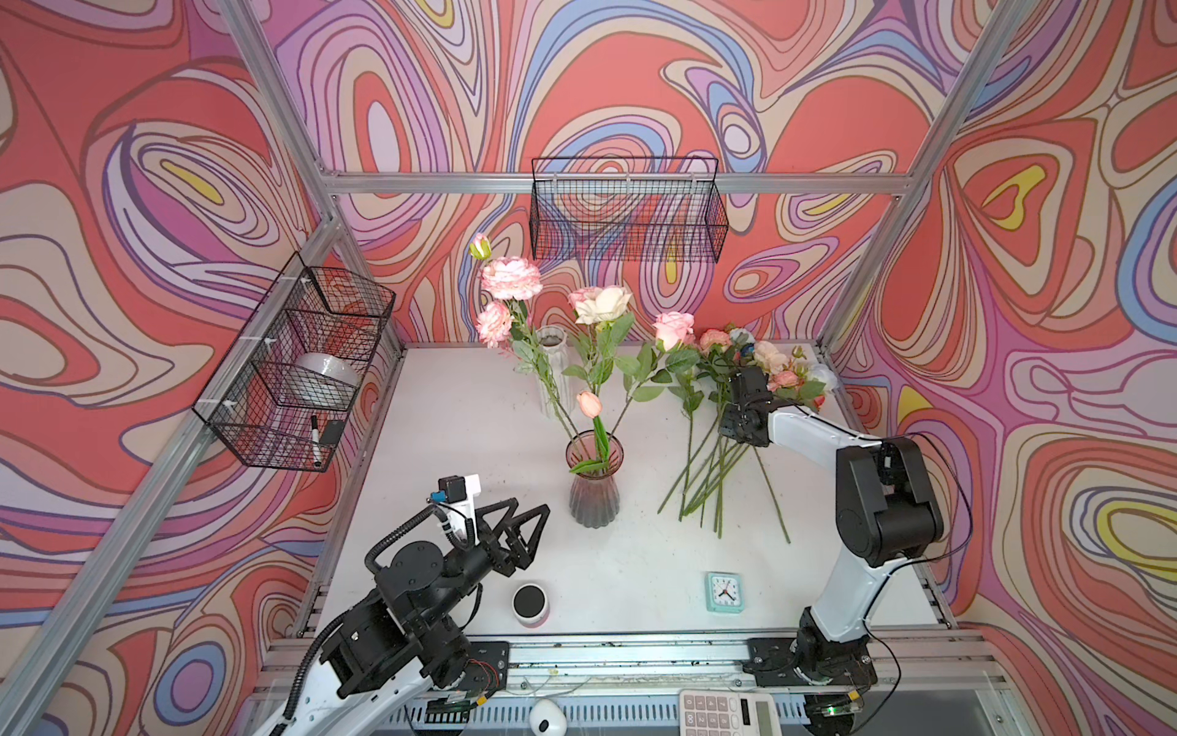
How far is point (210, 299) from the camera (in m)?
0.657
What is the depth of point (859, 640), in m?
0.645
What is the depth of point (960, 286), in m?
0.829
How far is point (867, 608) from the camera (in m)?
0.590
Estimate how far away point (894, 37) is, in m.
0.772
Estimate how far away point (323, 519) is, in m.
0.941
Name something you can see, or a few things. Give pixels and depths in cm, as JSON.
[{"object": "peach tulip bud stem", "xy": [590, 403], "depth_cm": 72.5}, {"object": "pink carnation spray stem", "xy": [507, 282], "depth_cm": 57.9}, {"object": "pink grey glass vase", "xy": [595, 458], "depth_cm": 80.3}, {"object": "cream white rose stem", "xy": [601, 309], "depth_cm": 68.9}, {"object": "white pink calculator", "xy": [702, 713], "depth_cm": 69.5}, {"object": "white ribbed ceramic vase", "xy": [560, 397], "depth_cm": 75.5}]
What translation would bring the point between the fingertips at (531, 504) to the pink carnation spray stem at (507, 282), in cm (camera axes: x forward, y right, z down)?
-9.6, -1.8, -31.1
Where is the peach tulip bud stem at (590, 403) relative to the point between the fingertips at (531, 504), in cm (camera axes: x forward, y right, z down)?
5.0, 8.9, -14.9
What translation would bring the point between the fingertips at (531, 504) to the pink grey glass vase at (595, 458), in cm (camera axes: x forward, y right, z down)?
12.7, 9.8, -4.9
